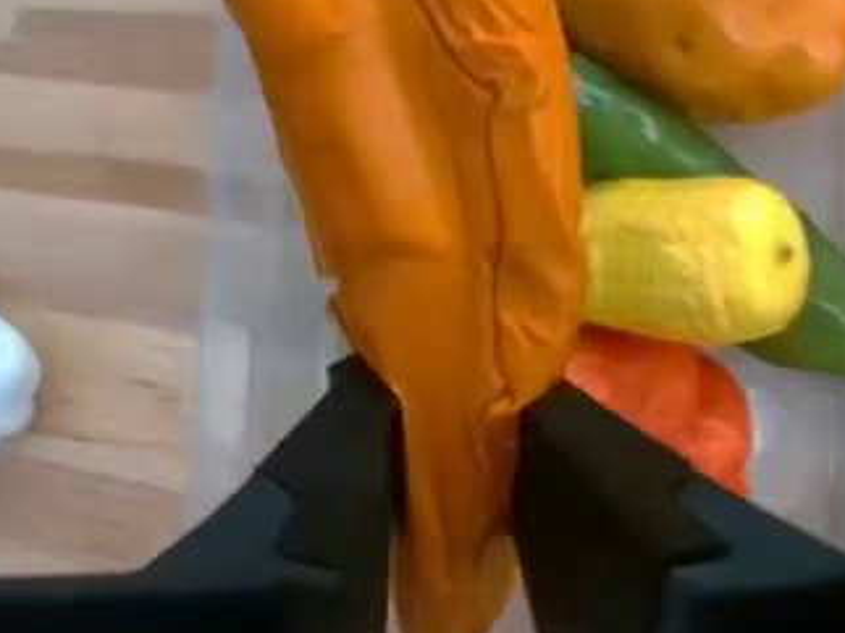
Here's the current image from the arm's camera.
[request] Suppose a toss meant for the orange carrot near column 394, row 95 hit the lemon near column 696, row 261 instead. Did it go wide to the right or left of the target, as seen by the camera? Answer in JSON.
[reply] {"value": "right"}
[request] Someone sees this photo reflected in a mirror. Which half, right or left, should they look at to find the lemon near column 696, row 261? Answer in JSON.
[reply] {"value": "left"}
